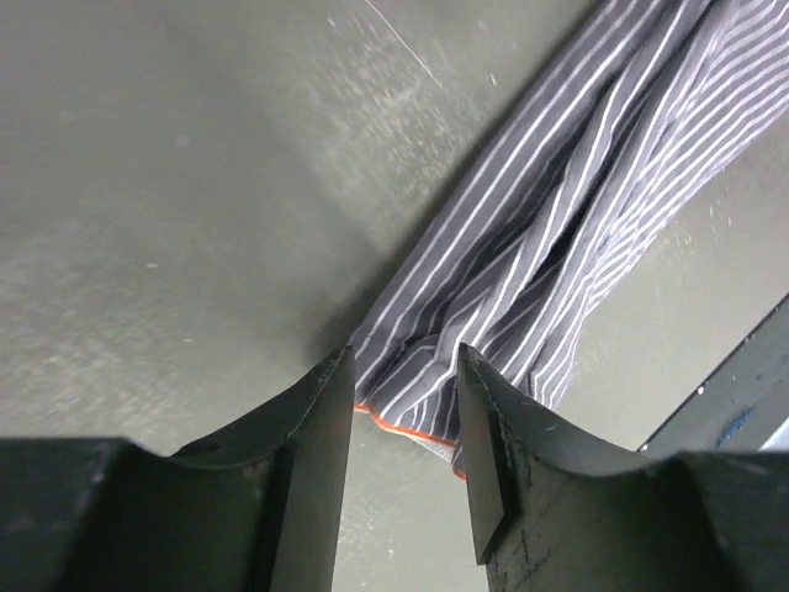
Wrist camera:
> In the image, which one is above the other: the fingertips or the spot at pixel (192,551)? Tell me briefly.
The fingertips appear above the spot at pixel (192,551) in the image.
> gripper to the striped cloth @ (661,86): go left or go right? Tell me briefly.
Pretty sure it's right.
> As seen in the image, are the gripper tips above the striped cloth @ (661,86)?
No.
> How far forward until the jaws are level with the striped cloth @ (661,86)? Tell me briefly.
0.090 metres ahead.
